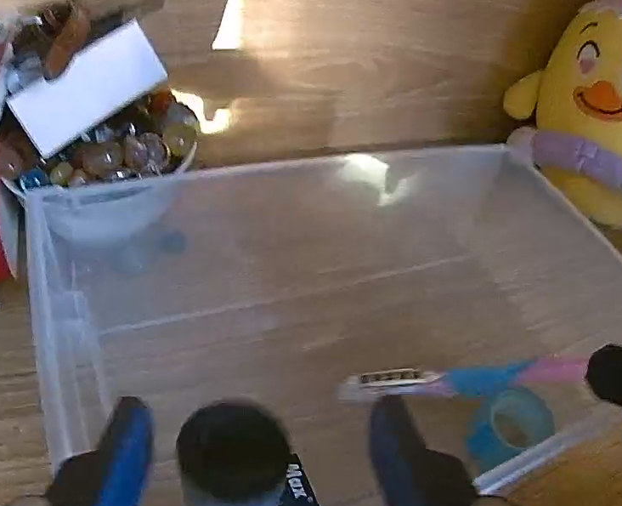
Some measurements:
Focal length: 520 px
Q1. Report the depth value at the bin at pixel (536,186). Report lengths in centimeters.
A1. Approximately 27cm.

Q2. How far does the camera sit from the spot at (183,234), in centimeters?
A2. Somewhere near 24cm.

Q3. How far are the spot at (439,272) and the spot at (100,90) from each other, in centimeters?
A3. 21cm

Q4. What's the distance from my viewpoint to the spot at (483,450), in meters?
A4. Maybe 0.21m.

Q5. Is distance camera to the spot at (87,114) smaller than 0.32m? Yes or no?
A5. yes

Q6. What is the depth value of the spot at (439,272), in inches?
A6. Close to 12in.

